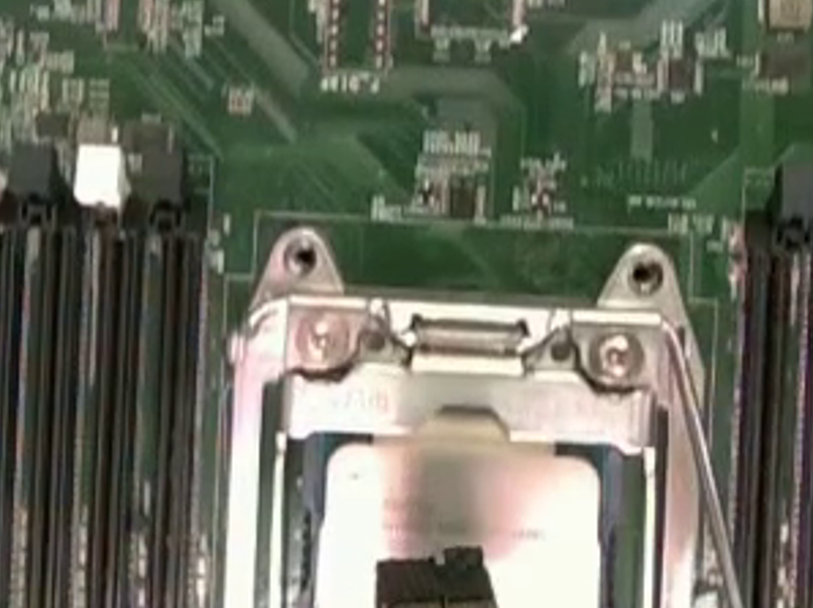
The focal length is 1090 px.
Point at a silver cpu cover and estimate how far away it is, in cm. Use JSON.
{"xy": [413, 423], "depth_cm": 16.9}
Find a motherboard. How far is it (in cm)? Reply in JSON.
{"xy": [462, 74], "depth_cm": 17.8}
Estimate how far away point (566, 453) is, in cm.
16.8
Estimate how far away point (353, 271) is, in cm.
17.8
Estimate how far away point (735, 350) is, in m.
0.172
